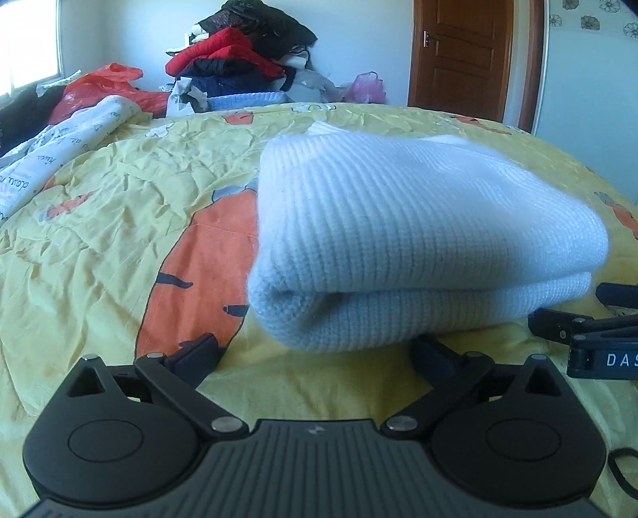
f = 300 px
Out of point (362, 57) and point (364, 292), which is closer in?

I'd say point (364, 292).

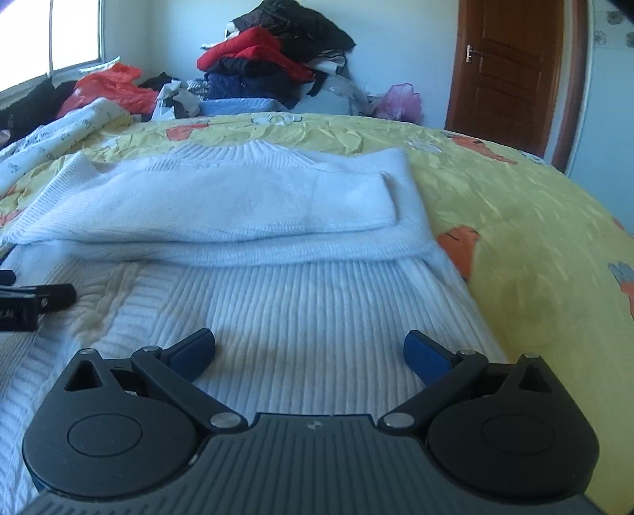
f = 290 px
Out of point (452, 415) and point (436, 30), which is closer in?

I'd say point (452, 415).

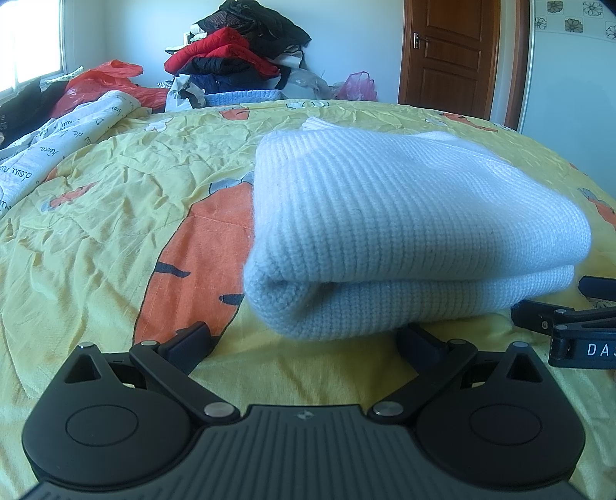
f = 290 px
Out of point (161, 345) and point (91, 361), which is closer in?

I'd say point (91, 361).

